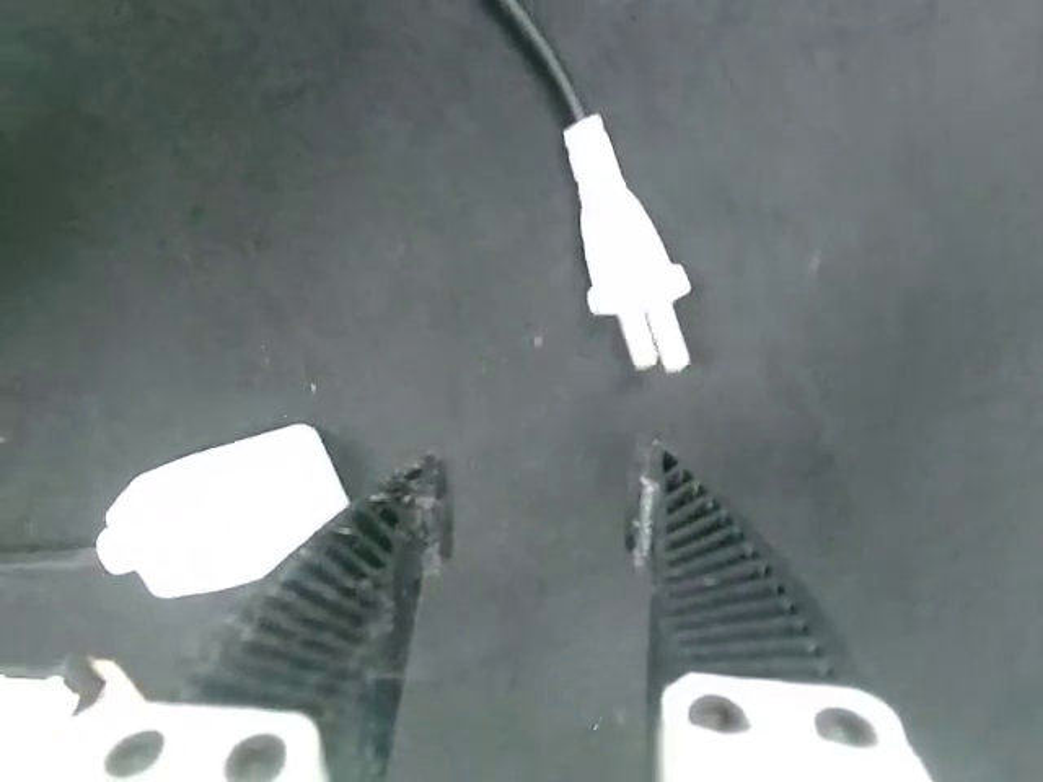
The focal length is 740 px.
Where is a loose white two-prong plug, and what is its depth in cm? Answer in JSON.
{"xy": [628, 269], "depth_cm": 16.4}
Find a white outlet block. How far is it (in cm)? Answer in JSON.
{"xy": [220, 509], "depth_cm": 18.8}
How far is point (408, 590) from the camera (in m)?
0.107
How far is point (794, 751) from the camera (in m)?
0.072
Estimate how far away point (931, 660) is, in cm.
22.7
